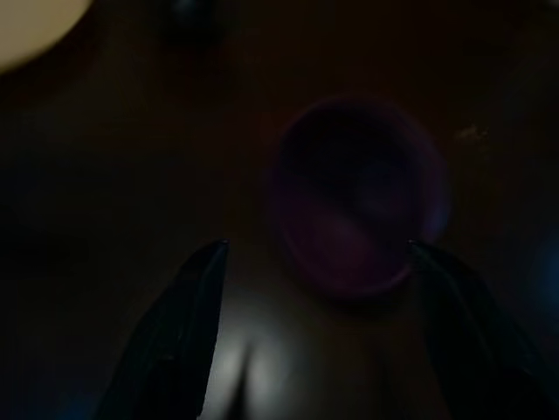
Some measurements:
Ranking the spot at x=285, y=304 and the spot at x=174, y=310 by depth, the farther comes out as the spot at x=285, y=304.
The spot at x=186, y=344 is at a depth of 0.068 metres.
Looking through the camera, the spot at x=137, y=402 is about 0.069 metres away.
The spot at x=157, y=367 has a depth from the camera of 0.067 metres.
The spot at x=186, y=344 and the spot at x=475, y=330 are 0.058 metres apart.
The distance of the spot at x=285, y=304 from the spot at x=174, y=310 is about 0.104 metres.
